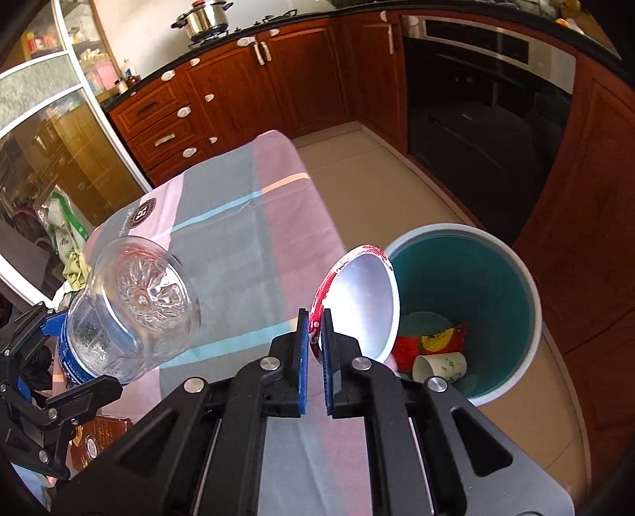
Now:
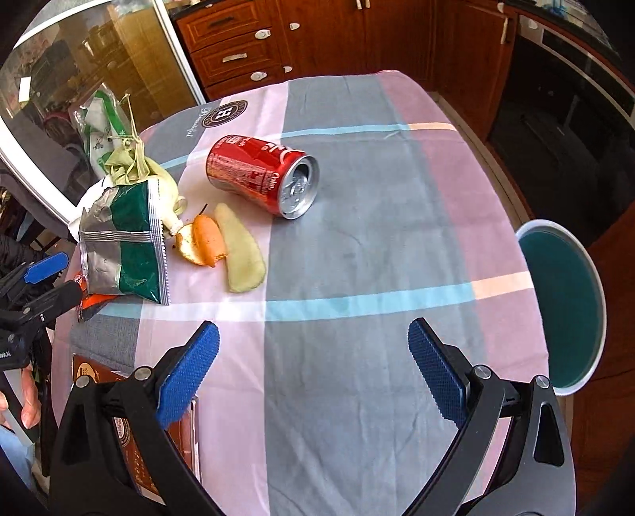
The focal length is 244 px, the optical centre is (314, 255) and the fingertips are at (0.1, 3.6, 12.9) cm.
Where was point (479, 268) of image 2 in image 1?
[298, 305]
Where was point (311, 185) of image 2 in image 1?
[176, 272]
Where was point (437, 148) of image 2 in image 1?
[279, 206]
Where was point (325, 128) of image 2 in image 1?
[200, 215]
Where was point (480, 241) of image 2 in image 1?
[302, 280]
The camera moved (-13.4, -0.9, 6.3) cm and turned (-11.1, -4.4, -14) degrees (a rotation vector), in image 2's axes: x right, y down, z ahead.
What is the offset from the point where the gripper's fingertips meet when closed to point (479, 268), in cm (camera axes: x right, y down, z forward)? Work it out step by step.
In image 1: (298, 305)
Lens distortion: too large to triangulate
Depth ~ 16.2 cm
Right of the camera ~ 13.2 cm
Down from the camera ~ 1.0 cm
From the fingertips = (right, down, depth) - fingertips = (13.2, 1.0, 16.2) - (0.1, 3.6, 12.9) = (13.1, -2.6, 3.3) cm
If I closed now, would that point be between the fingertips? no
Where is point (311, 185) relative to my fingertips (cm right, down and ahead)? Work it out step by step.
In image 1: (176, 272)
Lens distortion: too large to triangulate
Depth ~ 20.4 cm
Right of the camera ~ -0.2 cm
Down from the camera ~ -6.0 cm
From the fingertips = (right, down, depth) - fingertips = (-0.2, -6.0, 20.4) - (0.1, 3.6, 12.9) = (-0.3, -9.6, 7.5) cm
If I closed now, would that point be between the fingertips? no
